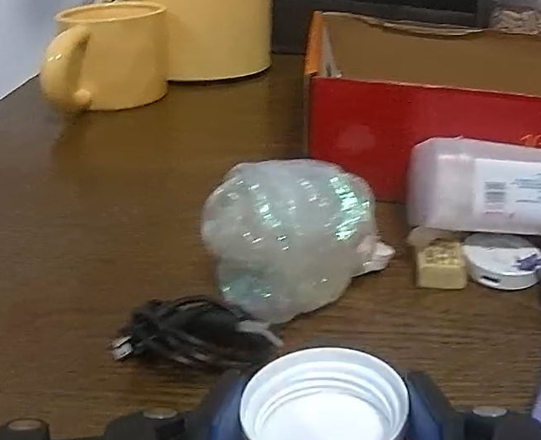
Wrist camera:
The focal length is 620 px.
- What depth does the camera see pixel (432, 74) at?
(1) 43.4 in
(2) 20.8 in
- 2
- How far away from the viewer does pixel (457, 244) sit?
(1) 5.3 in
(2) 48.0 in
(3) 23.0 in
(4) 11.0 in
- 4
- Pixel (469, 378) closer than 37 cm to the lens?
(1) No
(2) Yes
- 2
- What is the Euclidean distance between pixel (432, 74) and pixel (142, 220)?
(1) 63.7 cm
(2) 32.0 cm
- 2
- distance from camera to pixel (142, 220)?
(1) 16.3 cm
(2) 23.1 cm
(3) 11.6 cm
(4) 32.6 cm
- 4
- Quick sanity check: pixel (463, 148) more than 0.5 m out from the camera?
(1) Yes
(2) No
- 2
